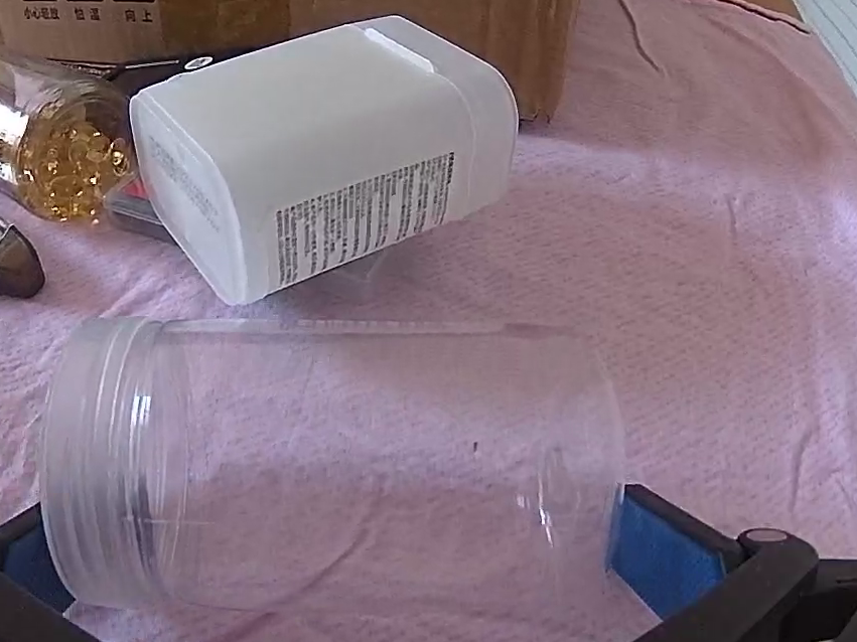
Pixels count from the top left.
Q: To slide the white plastic container at 288,161 toward the centre of the photo, which side of it should you push on, left or right?
A: Left
Q: If the white plastic container at 288,161 were slid straight up to the top edge of the photo, would it still be in the right half?
A: No
